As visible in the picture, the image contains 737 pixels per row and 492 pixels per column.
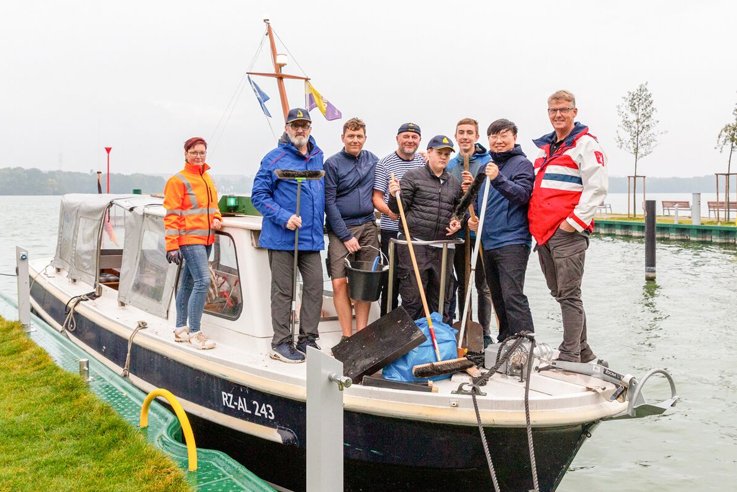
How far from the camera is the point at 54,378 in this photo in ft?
19.7

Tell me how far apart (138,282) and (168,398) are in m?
2.65

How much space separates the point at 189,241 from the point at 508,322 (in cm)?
258

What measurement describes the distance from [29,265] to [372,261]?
6.97 meters

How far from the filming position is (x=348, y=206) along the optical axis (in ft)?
17.3

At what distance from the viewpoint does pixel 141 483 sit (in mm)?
3932

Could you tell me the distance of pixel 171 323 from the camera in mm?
5727

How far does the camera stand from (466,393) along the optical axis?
373cm

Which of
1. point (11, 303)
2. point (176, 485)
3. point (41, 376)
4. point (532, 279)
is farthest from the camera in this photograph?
point (532, 279)

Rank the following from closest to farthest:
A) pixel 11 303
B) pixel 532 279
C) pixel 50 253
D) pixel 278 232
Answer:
pixel 278 232, pixel 11 303, pixel 532 279, pixel 50 253

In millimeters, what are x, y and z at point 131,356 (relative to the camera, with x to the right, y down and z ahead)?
(-2120, 991, 5871)

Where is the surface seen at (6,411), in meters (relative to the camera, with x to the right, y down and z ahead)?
(-2.90, 1.33, 5.29)

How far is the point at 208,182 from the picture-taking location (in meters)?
5.27

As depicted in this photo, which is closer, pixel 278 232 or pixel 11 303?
pixel 278 232

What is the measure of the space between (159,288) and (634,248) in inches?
1037

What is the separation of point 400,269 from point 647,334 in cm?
925

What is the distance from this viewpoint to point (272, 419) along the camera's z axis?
4361mm

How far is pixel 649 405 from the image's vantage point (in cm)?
375

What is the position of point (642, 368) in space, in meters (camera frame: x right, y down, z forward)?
(4.29, 1.93, 10.00)

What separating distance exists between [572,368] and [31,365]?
530cm

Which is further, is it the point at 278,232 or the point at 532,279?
the point at 532,279

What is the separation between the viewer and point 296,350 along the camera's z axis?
465cm

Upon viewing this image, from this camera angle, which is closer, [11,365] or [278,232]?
[278,232]
